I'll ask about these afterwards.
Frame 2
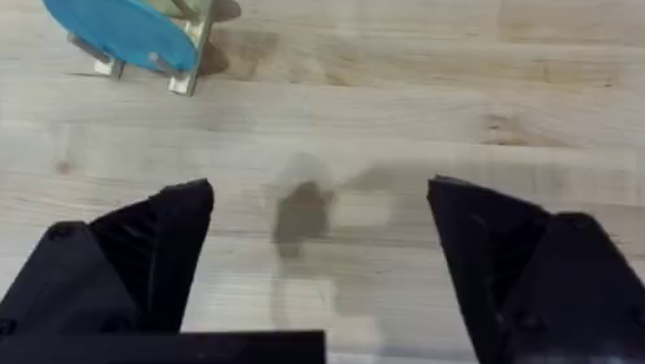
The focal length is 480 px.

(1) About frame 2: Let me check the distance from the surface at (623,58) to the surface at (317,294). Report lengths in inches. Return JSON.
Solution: {"estimate_in": 13.1}
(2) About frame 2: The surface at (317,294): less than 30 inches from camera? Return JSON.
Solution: {"estimate": true}
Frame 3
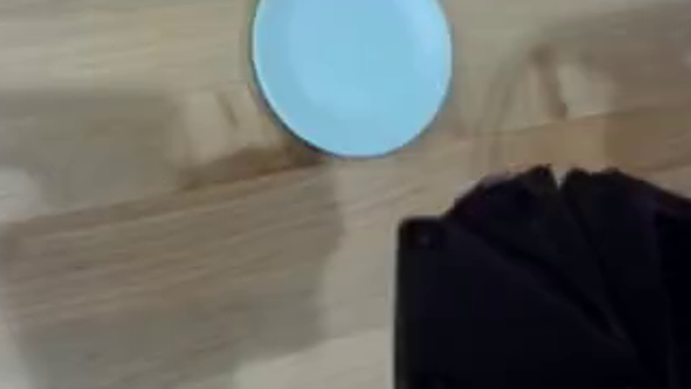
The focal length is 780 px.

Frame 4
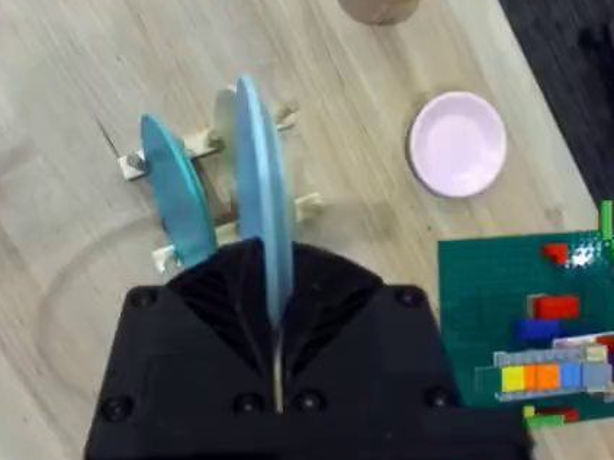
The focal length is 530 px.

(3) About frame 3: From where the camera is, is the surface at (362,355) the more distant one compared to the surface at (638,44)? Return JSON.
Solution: {"estimate": false}
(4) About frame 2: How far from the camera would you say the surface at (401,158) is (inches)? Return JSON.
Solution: {"estimate_in": 16.1}
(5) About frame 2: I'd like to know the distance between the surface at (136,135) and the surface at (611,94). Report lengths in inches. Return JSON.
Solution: {"estimate_in": 16.3}
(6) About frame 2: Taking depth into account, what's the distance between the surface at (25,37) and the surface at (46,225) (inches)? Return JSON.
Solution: {"estimate_in": 6.8}
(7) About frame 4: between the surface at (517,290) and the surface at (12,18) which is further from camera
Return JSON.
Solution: {"estimate": "surface at (517,290)"}
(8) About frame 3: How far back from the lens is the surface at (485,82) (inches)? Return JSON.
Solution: {"estimate_in": 17.8}
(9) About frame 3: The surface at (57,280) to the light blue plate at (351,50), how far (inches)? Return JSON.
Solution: {"estimate_in": 7.2}
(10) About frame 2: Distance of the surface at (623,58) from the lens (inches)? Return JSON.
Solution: {"estimate_in": 16.2}
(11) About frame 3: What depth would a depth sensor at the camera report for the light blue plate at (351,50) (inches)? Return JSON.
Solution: {"estimate_in": 16.3}
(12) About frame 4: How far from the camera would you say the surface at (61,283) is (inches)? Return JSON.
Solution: {"estimate_in": 14.2}
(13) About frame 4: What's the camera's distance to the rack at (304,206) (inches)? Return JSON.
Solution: {"estimate_in": 15.2}
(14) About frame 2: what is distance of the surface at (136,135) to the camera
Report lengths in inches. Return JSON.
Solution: {"estimate_in": 16.4}
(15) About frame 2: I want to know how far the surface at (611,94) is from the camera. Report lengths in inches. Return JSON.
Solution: {"estimate_in": 16.1}
